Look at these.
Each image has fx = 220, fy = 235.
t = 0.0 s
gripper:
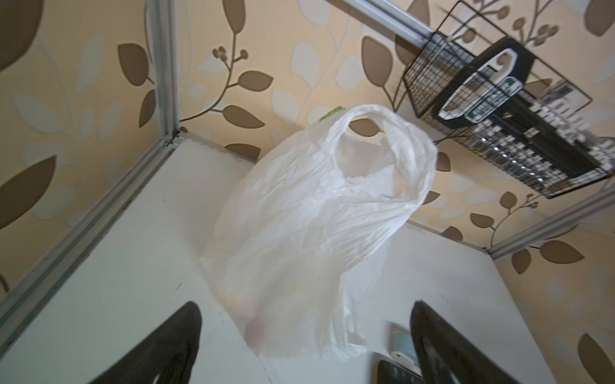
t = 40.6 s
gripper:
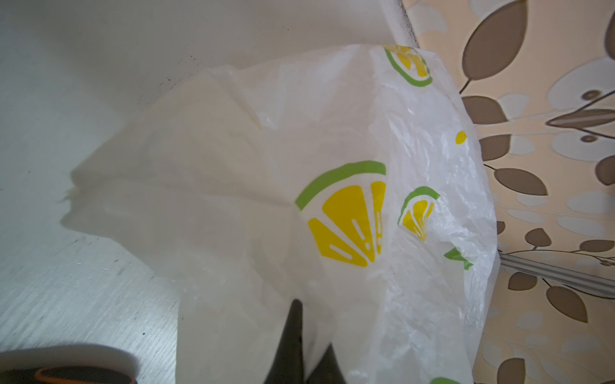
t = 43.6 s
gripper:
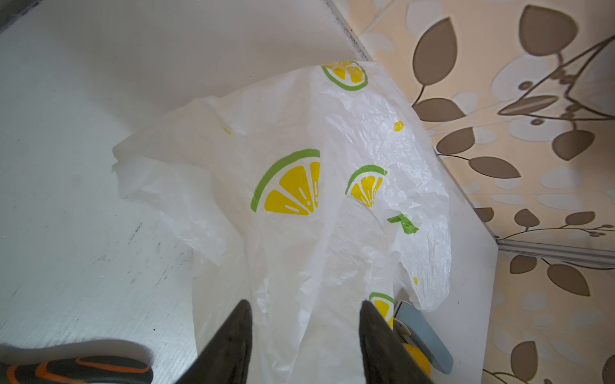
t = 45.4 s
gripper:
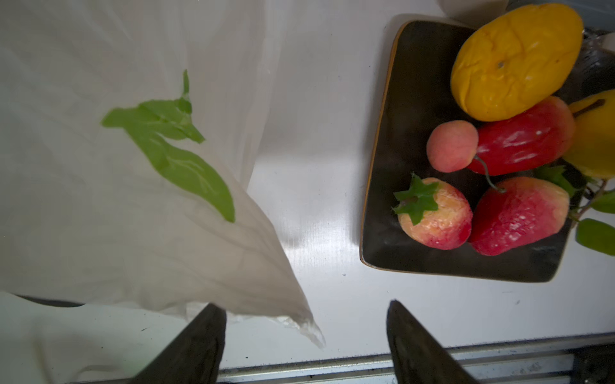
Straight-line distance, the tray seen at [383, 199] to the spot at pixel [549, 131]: 123mm.
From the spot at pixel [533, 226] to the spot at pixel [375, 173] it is 124mm.
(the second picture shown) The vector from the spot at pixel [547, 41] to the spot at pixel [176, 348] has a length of 559mm.
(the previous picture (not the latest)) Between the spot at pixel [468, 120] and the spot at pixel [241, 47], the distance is 472mm.
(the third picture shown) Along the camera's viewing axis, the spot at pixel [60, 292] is 175mm out.
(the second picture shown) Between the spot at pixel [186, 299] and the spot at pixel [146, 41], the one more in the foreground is the spot at pixel [146, 41].
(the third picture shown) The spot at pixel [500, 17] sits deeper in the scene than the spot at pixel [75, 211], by 126mm.
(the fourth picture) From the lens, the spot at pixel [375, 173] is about 191mm away.
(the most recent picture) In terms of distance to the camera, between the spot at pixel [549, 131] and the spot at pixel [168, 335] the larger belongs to the spot at pixel [168, 335].
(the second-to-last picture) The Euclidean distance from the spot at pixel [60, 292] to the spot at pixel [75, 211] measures 63mm.
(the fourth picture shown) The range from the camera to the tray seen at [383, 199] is 196mm.
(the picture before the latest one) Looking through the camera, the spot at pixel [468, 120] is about 461mm away.
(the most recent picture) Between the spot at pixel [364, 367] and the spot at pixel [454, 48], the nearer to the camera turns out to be the spot at pixel [454, 48].
